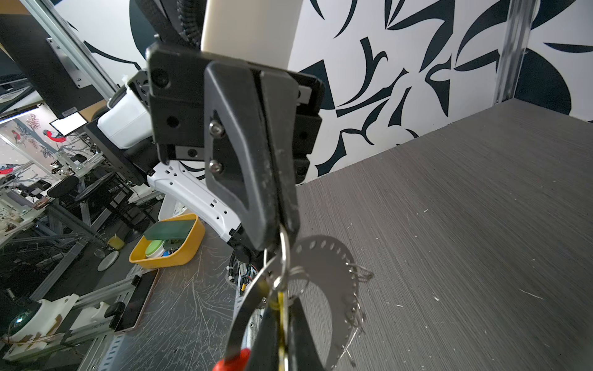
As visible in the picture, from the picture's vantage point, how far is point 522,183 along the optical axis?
41.0cm

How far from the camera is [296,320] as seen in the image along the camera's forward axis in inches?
2.93

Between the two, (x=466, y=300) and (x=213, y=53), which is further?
(x=466, y=300)

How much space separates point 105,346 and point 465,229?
88.3 cm

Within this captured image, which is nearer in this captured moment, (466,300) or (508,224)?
(466,300)

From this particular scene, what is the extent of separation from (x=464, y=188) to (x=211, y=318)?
2.046ft

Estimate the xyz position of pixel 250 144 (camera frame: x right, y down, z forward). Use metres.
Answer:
(-0.012, -0.015, 0.076)

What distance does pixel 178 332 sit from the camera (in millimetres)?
487

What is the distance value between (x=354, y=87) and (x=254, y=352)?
662mm

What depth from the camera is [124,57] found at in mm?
527

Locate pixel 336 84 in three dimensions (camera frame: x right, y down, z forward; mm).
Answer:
(152, -277, 594)

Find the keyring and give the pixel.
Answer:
(334, 257)

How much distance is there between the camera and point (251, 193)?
0.073m

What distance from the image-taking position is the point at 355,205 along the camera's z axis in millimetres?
540

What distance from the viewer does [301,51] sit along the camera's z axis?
542 millimetres

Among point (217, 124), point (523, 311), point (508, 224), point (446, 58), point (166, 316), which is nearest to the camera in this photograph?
point (217, 124)

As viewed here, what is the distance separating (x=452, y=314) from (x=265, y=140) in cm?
40.8

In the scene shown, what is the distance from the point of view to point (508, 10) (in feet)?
1.696

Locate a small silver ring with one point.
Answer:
(284, 253)
